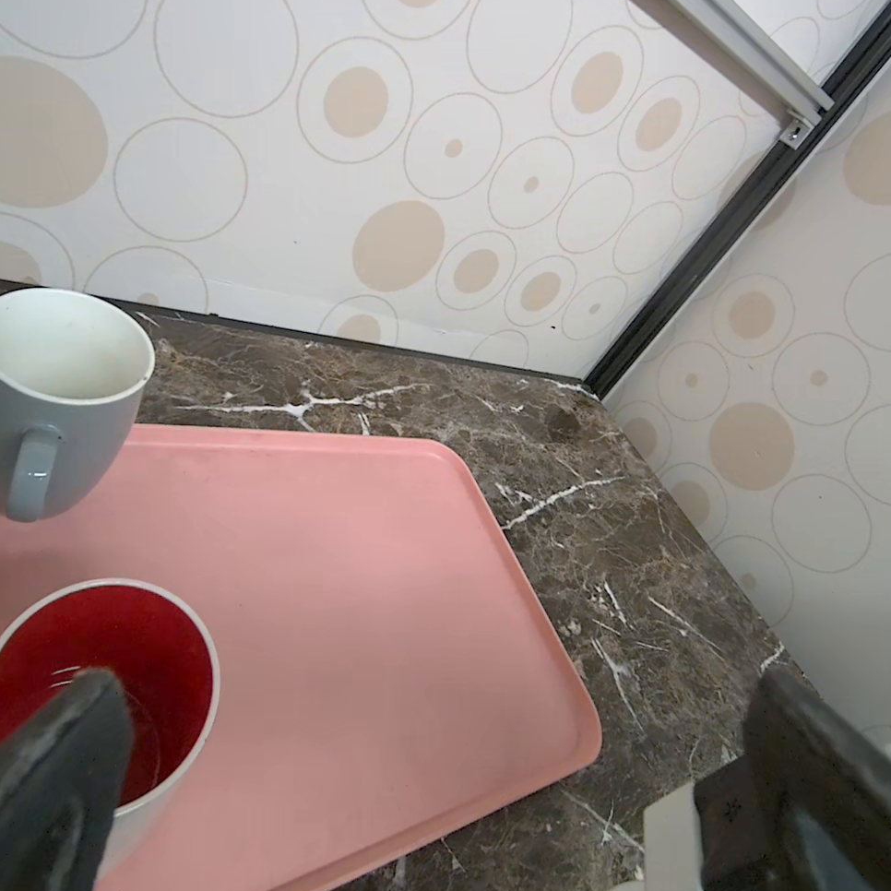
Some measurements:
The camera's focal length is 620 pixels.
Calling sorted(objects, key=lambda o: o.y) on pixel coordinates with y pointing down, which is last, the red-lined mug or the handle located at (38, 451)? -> The red-lined mug.
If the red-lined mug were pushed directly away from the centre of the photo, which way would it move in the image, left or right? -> Left.
